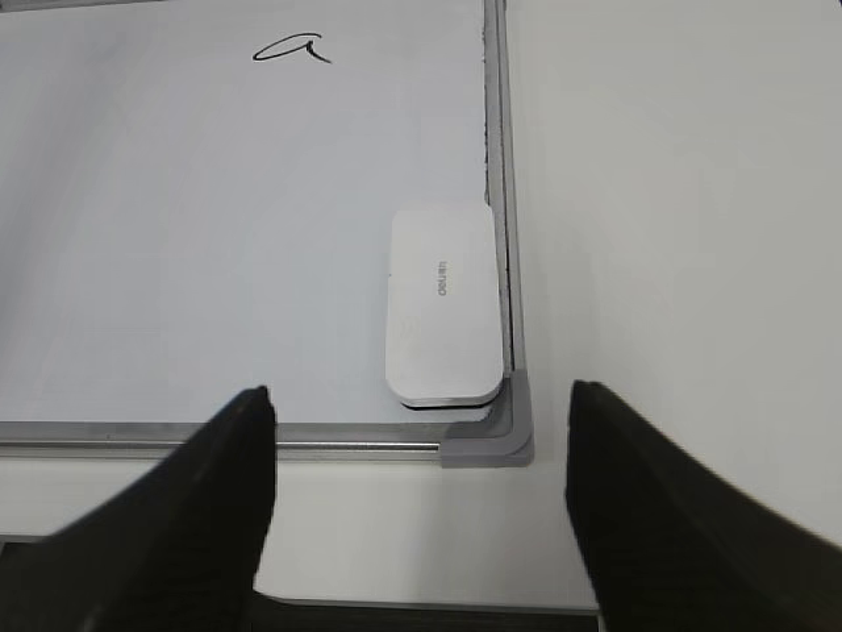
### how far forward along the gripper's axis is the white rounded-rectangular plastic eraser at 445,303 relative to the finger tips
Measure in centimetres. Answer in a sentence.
For the fingertips to be even with the white rounded-rectangular plastic eraser at 445,303, the arm must advance 22.5 centimetres.

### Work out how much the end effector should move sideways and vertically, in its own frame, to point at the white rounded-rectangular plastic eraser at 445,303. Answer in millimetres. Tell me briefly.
It's 19 millimetres right and 82 millimetres down.

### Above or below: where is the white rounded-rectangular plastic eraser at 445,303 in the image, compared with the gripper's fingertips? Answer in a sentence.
In the image, the white rounded-rectangular plastic eraser at 445,303 is above the gripper's fingertips.

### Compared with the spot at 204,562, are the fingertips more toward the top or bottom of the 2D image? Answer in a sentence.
The fingertips are nearer the top of the 2D image than the spot at 204,562.

